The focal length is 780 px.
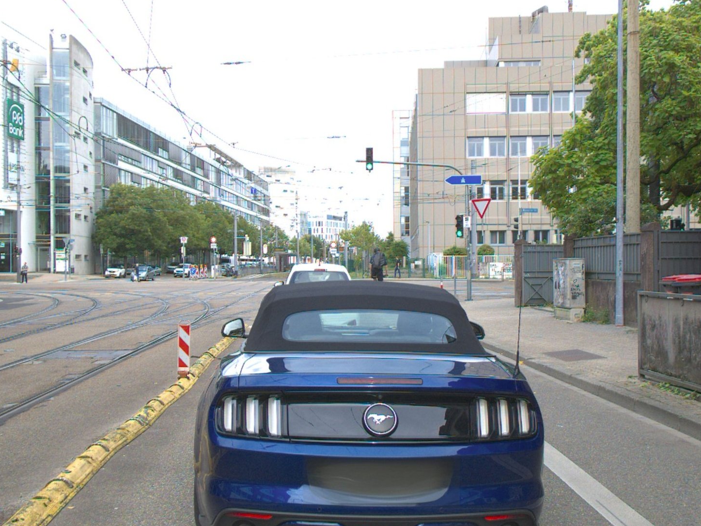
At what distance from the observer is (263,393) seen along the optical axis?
12.1ft

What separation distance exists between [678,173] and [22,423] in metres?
27.8

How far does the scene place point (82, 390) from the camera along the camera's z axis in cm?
936

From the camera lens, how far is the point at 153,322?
20.5m

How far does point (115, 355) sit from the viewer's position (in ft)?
42.5

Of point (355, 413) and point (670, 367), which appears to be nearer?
point (355, 413)

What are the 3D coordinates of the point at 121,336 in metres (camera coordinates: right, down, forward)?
(-4.78, 1.46, 16.31)

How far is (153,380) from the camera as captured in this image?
10.2 m

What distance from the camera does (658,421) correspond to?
7849 mm

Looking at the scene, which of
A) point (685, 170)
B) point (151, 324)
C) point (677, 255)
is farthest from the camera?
point (685, 170)

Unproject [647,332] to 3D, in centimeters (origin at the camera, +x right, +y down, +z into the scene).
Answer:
(362, 81, 953)

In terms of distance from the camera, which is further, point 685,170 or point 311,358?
point 685,170

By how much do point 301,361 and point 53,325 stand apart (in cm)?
1739

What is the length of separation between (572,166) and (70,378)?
780 inches

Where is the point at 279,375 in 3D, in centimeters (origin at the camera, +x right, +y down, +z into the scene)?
(-36, 54, 395)

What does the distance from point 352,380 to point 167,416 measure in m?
4.81

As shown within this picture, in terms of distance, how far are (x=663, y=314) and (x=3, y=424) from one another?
721cm

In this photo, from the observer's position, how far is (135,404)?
8.42 m

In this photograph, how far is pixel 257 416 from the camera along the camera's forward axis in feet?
12.0

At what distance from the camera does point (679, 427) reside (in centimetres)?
756

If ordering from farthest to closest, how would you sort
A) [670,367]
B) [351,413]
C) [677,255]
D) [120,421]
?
1. [677,255]
2. [670,367]
3. [120,421]
4. [351,413]

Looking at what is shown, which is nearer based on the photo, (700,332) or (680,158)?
(700,332)

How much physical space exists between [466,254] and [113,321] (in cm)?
5618
